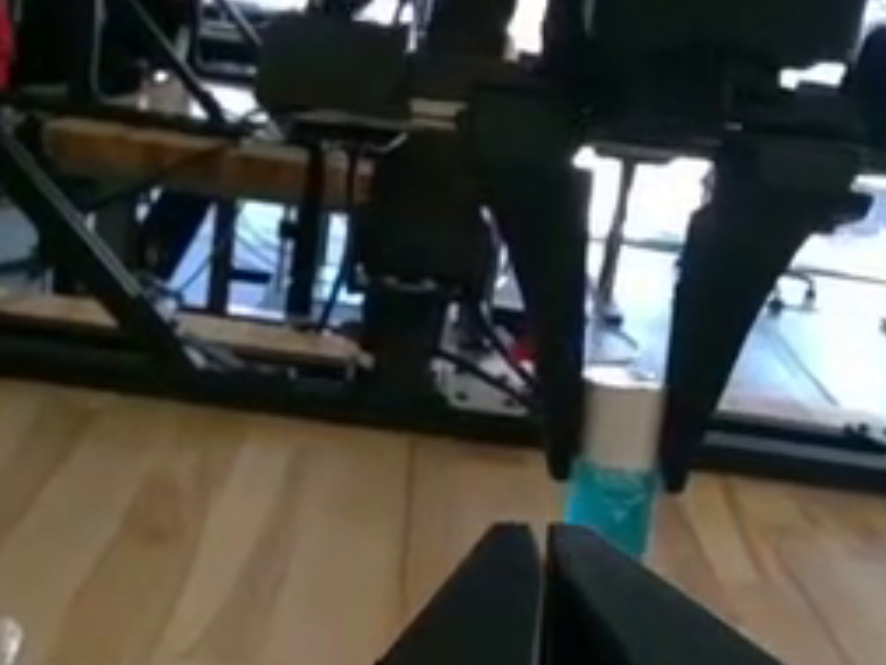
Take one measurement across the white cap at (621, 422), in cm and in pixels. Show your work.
Physical size ≈ 2.5 cm
Edges: (621, 365), (621, 467)
Size in the image = 467 - 365 = 102 px
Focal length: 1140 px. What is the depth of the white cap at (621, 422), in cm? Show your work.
Depth = focal length · physical size / size in the image = 1140 · 2.5 / 102 = 27.9 cm
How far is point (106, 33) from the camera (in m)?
1.86
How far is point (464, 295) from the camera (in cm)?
72.3
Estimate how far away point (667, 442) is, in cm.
26.8
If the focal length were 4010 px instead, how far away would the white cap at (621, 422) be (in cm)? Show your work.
Depth = focal length · physical size / size in the image = 4010 · 2.5 / 102 = 98.3 cm
